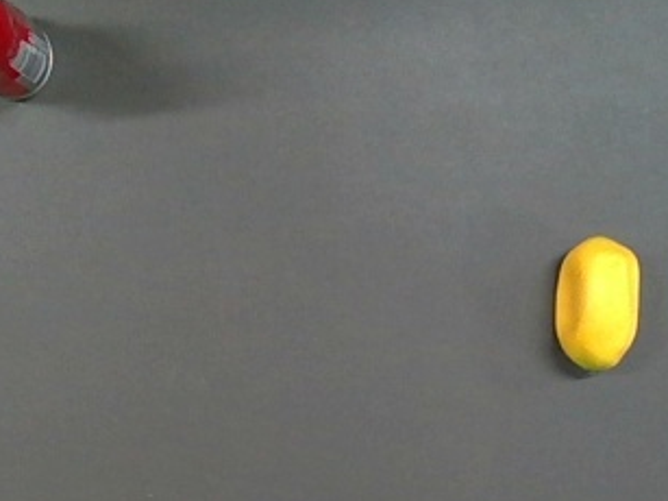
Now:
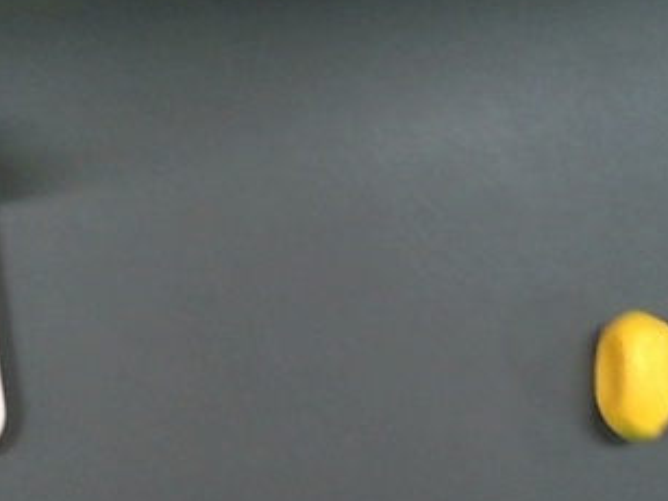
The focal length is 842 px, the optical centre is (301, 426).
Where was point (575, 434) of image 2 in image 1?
[533, 364]
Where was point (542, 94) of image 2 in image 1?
[510, 8]
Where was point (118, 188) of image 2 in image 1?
[68, 94]
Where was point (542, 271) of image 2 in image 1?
[504, 194]
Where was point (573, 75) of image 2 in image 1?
out of view
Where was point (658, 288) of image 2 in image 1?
[621, 215]
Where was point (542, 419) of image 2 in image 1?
[500, 347]
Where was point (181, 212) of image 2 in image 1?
[133, 121]
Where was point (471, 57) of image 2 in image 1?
out of view
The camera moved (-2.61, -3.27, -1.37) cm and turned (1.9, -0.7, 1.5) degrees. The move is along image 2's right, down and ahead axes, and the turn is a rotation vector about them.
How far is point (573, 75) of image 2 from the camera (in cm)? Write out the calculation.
In image 1: out of view, so can't triangulate
Estimated depth ≈ 54.2 cm
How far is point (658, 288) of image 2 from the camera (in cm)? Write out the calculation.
In image 1: (621, 215)
Lens distortion: small
Without the rotation = (621, 215) rotated by (-1.9, 0.7, -1.5) degrees = (625, 235)
Disparity in y = 235 − 288 = -53 px
Pixels from centre = 235 − 426 = -191 px
Depth = (focal length × move down − pixels from centre × move ahead) ÷ disparity = (842 × (-3.27) − (-191) × (-1.37)) ÷ (-53) = (-2753.34 − 261.67) ÷ (-53) = -3015.01 ÷ (-53) = 56.9 cm
